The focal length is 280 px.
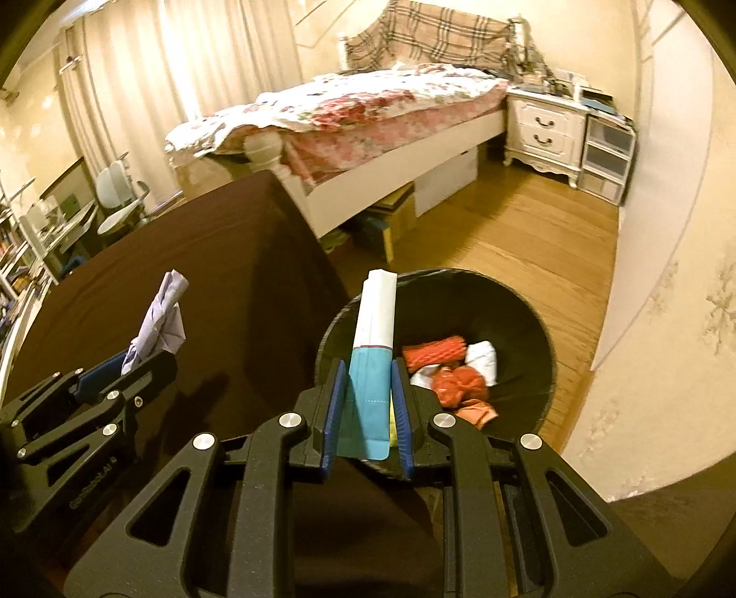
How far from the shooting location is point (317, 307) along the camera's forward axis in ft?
1.327

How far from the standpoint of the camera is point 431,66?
1.249 m

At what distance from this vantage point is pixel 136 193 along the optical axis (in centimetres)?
171.5

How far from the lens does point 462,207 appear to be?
131.1 cm

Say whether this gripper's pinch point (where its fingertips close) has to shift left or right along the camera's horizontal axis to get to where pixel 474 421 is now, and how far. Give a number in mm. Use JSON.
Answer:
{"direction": "right", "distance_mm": 112}

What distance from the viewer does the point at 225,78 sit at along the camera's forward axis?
1918mm

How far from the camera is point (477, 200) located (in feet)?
4.408

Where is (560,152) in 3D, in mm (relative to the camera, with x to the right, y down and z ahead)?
(1170, -884, 1268)

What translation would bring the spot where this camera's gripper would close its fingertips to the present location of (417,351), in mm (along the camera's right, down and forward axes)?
(66, 38, 255)

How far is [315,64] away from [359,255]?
2939 millimetres

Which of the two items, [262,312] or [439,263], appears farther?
[439,263]

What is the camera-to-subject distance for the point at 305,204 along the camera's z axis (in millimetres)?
704

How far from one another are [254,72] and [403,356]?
3.198m

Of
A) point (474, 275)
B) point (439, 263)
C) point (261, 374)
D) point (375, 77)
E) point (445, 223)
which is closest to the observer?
point (261, 374)

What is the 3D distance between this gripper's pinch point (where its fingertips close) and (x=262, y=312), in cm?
12.6

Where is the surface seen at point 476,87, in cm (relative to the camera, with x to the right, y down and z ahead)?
(54.5, -106.9, 107.2)

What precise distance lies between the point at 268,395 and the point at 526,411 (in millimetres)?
241

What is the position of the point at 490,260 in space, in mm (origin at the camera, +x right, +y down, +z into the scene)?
(476, -144, 1035)

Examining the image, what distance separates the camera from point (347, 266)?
110.7 centimetres

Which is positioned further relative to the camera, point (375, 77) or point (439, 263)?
point (375, 77)

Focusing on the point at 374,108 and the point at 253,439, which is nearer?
the point at 253,439

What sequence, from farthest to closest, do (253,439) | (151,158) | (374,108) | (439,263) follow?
(151,158), (439,263), (374,108), (253,439)

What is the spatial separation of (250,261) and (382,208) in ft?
2.780

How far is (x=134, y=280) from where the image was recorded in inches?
10.88

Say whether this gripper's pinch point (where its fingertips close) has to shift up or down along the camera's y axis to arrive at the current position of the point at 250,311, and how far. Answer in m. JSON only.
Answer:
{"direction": "up", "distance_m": 0.026}

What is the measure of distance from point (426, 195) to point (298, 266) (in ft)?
3.366

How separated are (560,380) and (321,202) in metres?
0.883
